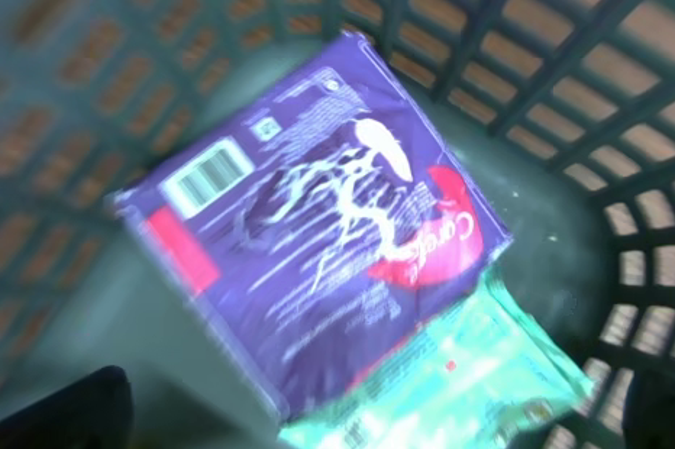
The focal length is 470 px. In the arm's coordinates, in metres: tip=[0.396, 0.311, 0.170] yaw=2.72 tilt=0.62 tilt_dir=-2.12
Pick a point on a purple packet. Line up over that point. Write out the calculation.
Purple packet: at (315, 220)
Where the gripper would land: (348, 349)
Error right in the picture ≈ -0.014 m
Error up in the picture ≈ 0.050 m
Picture right, in the arm's axes = (cos(yaw), sin(yaw)) = (cos(2.72), sin(2.72)) = (-0.912, 0.409)
Picture up, in the arm's axes = (-sin(yaw), cos(yaw)) = (-0.409, -0.912)
Move = error right · picture right + error up · picture up = -0.014 · (-0.912, 0.409) + 0.050 · (-0.409, -0.912) = (-0.008, -0.051) m
Goal = tip + move = (0.396, 0.311) + (-0.008, -0.051) = (0.388, 0.260) m
Length of the move = √((-0.008)² + (-0.051)²) = 0.052 m
Lined up before moving (within 0.02 m)? 0.052 ≥ 0.02, so no
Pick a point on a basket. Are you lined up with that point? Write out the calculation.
Basket: at (620, 83)
Where the gripper would land: (348, 349)
Error right in the picture ≈ 0.097 m
Error up in the picture ≈ 0.098 m
Picture right, in the arm's axes = (cos(yaw), sin(yaw)) = (cos(2.72), sin(2.72)) = (-0.912, 0.409)
Picture up, in the arm's axes = (-sin(yaw), cos(yaw)) = (-0.409, -0.912)
Move = error right · picture right + error up · picture up = 0.097 · (-0.912, 0.409) + 0.098 · (-0.409, -0.912) = (-0.129, -0.050) m
Goal = tip + move = (0.396, 0.311) + (-0.129, -0.050) = (0.267, 0.261) m
Length of the move = √((-0.129)² + (-0.050)²) = 0.138 m
Lined up (within 0.02 m)? 0.138 ≥ 0.02, so no
